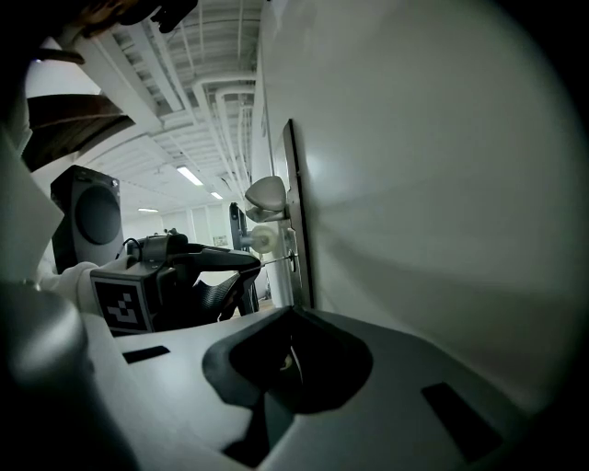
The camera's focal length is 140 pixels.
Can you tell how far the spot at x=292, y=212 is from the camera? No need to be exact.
The spot at x=292, y=212 sits about 18 cm away.
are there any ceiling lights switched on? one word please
yes
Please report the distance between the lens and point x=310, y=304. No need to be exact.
The camera is 20 cm from point x=310, y=304.
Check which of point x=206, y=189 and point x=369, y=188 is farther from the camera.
It would be point x=206, y=189.
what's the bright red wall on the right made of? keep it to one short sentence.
the wall on the right isn't red, it's a plain whitish grey, and i can't tell what it's made of.
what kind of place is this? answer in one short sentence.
it's an indoor room with pale walls and exposed pipes and beams overhead.
